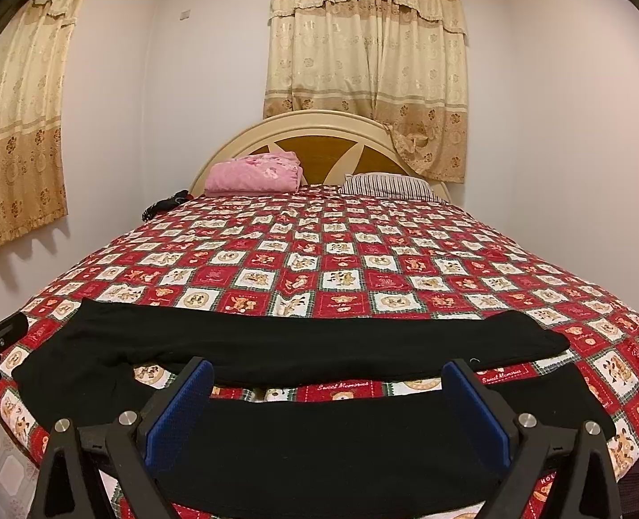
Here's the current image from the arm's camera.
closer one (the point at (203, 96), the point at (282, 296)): The point at (282, 296)
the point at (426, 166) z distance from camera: 68.1 inches
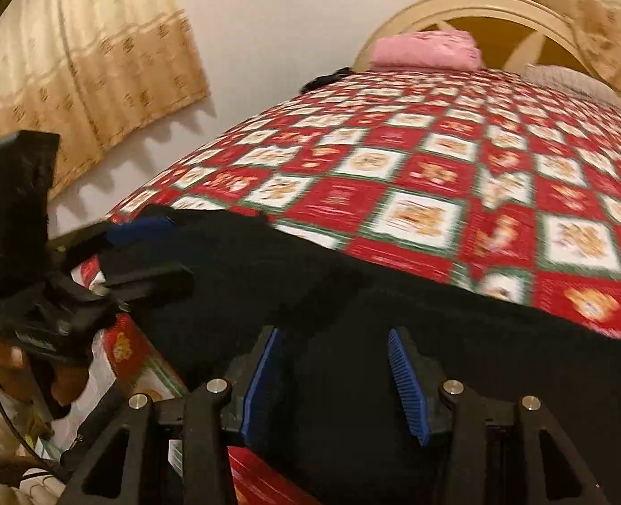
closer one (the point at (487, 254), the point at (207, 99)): The point at (487, 254)
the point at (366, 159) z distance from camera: 14.4 inches
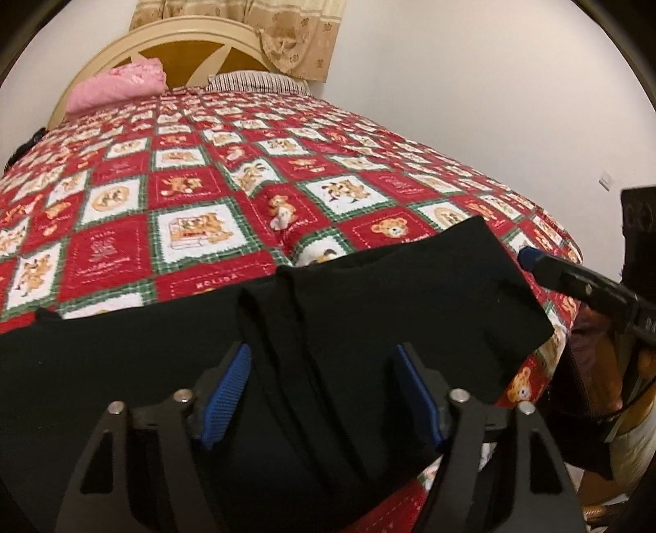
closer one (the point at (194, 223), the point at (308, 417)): The point at (308, 417)
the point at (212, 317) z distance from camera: 4.9 inches
